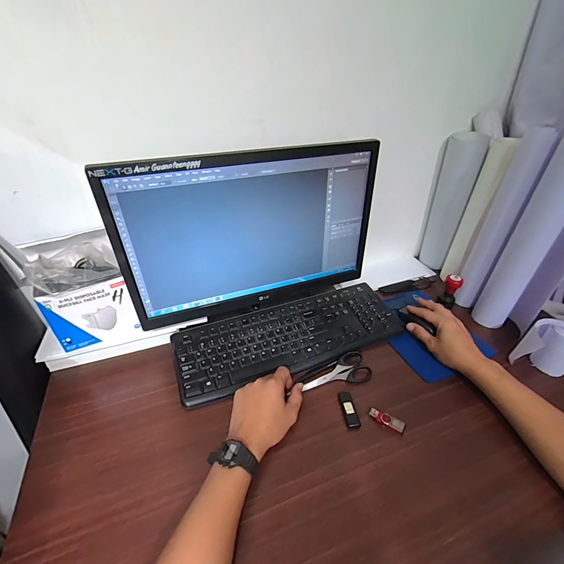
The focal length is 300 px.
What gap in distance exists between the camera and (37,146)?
42.7cm

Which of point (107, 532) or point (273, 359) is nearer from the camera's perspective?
point (107, 532)

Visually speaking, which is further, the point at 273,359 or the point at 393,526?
the point at 273,359

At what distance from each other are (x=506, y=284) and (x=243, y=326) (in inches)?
21.10

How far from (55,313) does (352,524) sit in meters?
0.517

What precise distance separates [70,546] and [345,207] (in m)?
0.613

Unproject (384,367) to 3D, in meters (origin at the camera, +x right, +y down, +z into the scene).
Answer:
(0.192, 0.160, 0.566)

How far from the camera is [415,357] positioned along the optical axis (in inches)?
22.94

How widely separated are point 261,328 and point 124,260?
273mm

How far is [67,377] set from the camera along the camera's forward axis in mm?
551

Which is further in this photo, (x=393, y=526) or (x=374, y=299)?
(x=374, y=299)

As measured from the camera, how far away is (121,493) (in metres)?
0.398

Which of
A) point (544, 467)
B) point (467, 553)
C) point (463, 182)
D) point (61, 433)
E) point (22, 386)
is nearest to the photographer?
point (467, 553)

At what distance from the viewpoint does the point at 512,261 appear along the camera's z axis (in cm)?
58.0

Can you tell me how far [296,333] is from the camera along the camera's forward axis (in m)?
0.592

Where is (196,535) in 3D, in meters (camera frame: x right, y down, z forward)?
(-0.090, 0.264, 0.314)

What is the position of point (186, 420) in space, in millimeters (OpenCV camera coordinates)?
(-152, 221, 481)

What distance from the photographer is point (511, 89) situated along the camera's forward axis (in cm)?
65.3

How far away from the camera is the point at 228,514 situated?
1.100 ft

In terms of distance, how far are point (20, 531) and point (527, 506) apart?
63.8 cm

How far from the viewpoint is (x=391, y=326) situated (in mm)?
625

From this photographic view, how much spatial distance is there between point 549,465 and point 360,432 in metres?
0.250

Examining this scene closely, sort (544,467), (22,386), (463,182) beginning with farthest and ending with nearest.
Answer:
(463,182) > (22,386) > (544,467)
